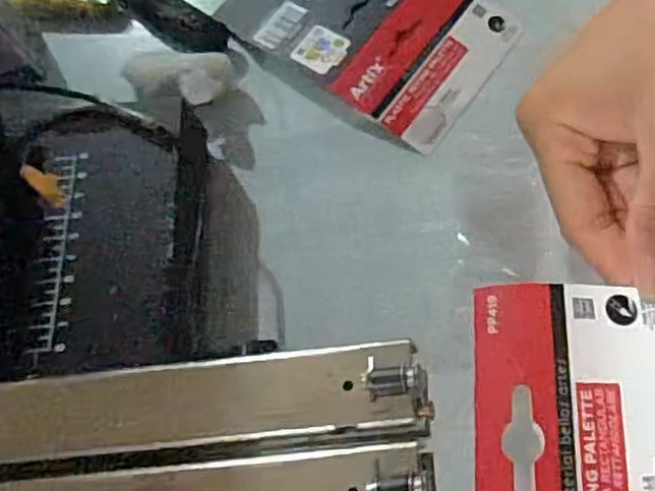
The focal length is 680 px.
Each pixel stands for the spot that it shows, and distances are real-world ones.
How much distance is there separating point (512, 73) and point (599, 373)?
210mm

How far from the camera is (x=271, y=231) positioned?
36.1cm

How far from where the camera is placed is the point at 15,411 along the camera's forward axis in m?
0.24

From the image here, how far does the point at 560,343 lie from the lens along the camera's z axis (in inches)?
8.42

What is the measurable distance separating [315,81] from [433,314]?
0.14m

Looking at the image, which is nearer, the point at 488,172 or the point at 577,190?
the point at 577,190

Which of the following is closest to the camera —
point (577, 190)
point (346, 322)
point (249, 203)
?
point (577, 190)

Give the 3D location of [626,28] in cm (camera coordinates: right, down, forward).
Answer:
(9.8, -7.1, 20.6)

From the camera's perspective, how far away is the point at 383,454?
0.21 metres

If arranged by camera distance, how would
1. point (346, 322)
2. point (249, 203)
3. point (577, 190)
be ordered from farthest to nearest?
point (249, 203) > point (346, 322) > point (577, 190)

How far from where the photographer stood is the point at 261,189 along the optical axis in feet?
1.22

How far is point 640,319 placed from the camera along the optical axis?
0.21 metres

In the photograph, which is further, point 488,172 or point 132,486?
point 488,172

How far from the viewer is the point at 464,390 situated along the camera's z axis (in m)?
0.32

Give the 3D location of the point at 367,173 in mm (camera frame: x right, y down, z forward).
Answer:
(23, -39, 362)

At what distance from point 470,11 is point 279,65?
0.11 meters

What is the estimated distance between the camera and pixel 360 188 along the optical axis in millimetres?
360

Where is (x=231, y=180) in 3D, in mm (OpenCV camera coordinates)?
(-48, -36, 375)

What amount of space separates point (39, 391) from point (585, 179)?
7.58 inches

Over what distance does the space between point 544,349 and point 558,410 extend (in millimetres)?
19

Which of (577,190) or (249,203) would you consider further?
(249,203)

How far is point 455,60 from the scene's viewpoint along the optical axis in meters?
0.37

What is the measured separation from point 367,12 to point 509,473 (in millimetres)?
269
